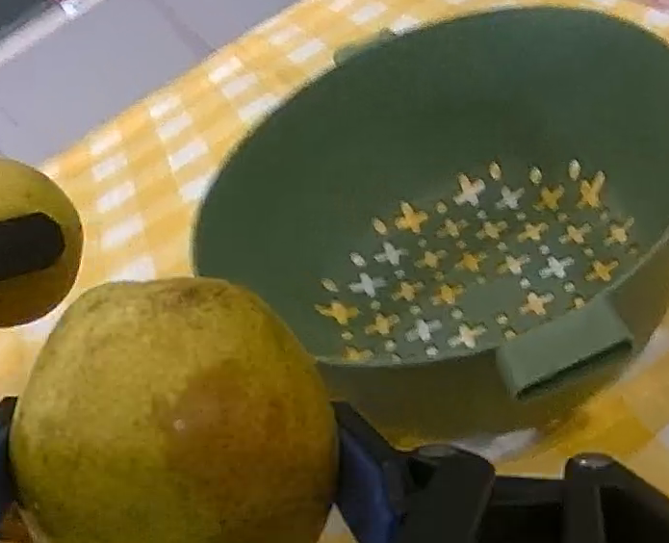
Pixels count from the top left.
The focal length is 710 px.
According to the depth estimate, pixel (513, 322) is 293 mm from the camera.
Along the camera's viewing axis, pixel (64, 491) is 99 mm out.
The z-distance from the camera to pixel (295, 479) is 106 mm.
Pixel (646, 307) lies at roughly 199 mm from the camera.
